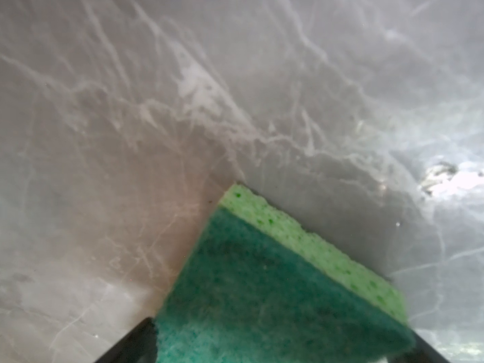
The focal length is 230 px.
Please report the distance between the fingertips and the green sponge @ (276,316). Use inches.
About 1.2 inches
